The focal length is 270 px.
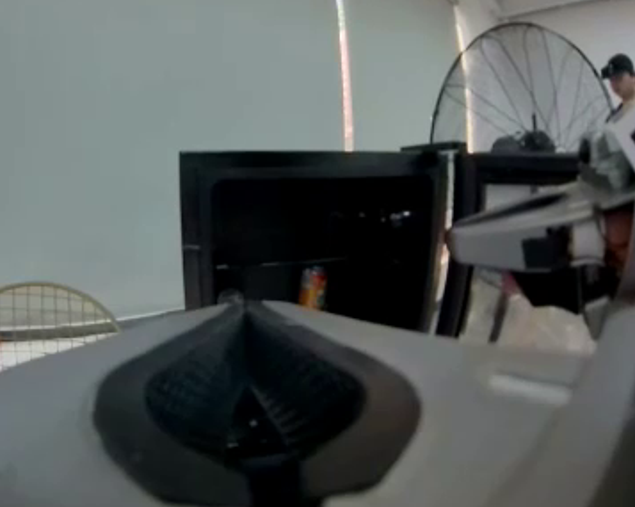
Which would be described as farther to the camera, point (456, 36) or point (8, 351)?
point (456, 36)

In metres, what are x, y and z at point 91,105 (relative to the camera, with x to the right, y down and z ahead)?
(-0.653, -0.408, 0.519)

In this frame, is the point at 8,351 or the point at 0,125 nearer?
the point at 0,125

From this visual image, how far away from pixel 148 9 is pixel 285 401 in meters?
1.05

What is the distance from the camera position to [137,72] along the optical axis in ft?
1.88

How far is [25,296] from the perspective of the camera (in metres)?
0.55

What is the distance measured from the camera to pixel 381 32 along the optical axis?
4.149 ft

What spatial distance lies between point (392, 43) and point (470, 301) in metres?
1.61

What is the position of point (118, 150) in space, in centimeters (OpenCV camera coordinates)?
(-59.4, -28.8, 61.9)

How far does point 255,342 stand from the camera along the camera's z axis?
4.29 inches

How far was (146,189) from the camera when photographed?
2.345ft

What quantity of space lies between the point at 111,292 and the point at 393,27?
79.73 inches

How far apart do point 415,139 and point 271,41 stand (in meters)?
1.14

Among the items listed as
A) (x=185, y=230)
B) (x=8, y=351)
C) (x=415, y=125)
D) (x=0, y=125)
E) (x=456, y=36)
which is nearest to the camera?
(x=185, y=230)

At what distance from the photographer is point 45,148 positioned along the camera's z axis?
18.57 inches

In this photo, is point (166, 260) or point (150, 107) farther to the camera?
point (166, 260)

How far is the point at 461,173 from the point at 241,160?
294 mm

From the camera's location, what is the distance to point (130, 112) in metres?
0.60

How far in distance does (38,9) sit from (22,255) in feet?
2.62

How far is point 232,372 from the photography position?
0.347 ft

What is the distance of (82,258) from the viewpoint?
2.125 ft

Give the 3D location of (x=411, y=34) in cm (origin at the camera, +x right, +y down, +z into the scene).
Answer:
(74.7, -138.5, 147.2)

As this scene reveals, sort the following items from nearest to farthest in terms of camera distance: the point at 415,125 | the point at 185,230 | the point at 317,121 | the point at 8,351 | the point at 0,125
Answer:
the point at 185,230 < the point at 0,125 < the point at 8,351 < the point at 317,121 < the point at 415,125
